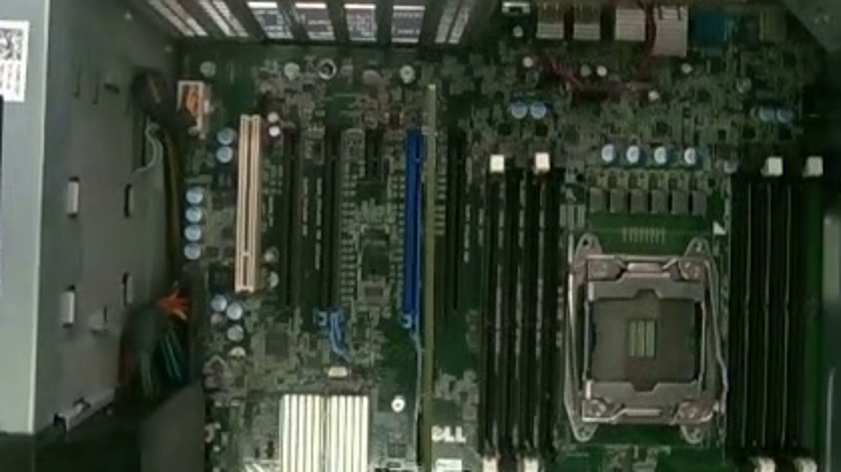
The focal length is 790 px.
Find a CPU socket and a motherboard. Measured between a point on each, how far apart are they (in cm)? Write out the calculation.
CPU socket: at (645, 364), depth ≈ 39.2 cm
Motherboard: at (484, 260), depth ≈ 39.3 cm
Offset in the image plane ≈ 9.5 cm
Depth offset = 39.3 − 39.2 = 0.1 cm
Straight-line distance = √(offset in the image plane² + depth offset²) = √(9.5² + 0.1²) = 9.5 cm
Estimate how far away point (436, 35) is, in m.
0.37
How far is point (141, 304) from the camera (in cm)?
35.1
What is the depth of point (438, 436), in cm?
39.3
